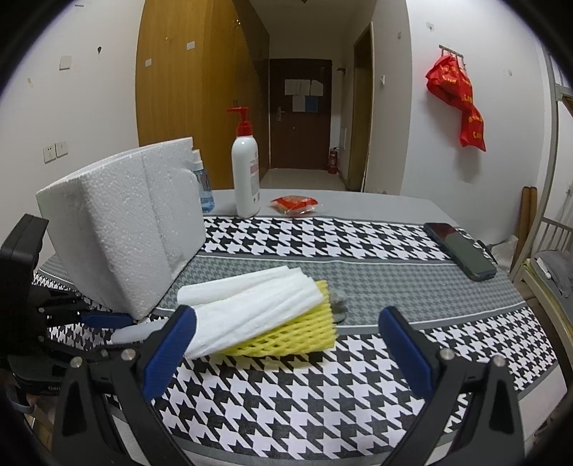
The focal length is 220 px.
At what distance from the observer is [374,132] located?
155.1cm

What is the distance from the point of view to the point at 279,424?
0.113 metres

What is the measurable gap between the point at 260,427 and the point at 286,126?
3.689 meters

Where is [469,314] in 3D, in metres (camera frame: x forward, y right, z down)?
(0.178, 0.209, 0.080)

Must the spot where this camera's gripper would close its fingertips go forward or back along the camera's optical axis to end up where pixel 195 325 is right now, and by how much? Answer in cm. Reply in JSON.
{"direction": "back", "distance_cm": 3.0}

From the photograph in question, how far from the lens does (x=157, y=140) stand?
118.4cm

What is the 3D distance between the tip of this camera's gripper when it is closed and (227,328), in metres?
0.047

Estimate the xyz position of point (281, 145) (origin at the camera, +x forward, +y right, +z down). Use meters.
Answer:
(3.367, -0.096, -1.620)

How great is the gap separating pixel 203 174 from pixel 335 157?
10.764 ft

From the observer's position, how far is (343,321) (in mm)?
192

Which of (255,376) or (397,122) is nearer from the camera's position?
(255,376)

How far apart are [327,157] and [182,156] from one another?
3551mm

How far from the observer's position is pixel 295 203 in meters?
0.373

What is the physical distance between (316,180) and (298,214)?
9.162 ft

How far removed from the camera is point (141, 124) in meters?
1.113

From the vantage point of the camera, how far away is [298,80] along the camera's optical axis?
108.39 inches

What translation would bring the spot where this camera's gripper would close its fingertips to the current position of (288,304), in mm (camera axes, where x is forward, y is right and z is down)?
(24, 0, 6)

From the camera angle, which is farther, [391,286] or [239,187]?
[239,187]

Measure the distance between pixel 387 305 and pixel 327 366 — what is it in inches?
3.76

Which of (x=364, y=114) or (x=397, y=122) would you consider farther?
(x=364, y=114)

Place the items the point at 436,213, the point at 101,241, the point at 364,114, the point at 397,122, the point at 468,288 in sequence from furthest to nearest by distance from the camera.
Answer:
the point at 364,114, the point at 397,122, the point at 436,213, the point at 468,288, the point at 101,241

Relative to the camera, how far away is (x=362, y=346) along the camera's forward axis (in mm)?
167

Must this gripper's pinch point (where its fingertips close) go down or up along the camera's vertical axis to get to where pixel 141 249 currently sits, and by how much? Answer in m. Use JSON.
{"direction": "up", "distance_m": 0.032}

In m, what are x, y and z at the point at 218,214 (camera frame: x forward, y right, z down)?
(0.389, -0.125, -0.054)

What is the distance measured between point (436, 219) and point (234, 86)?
1864 millimetres

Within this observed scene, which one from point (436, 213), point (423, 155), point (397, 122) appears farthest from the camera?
point (397, 122)

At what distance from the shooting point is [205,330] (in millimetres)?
137
